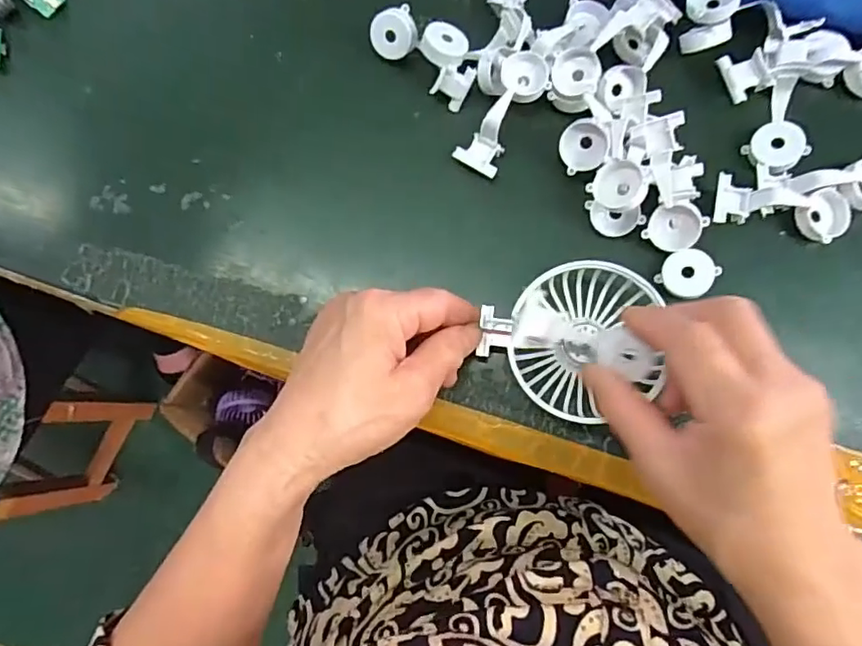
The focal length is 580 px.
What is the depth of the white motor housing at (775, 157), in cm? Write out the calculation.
Opposite edges: (750, 163), (805, 134)
Real size: about 3.7 cm
Apparent size = sqrt((805 - 750)^2 + (163 - 134)^2) = 62 px
Depth = focal length * real size / apparent size = 580 * 3.7 / 62 = 34.6 cm
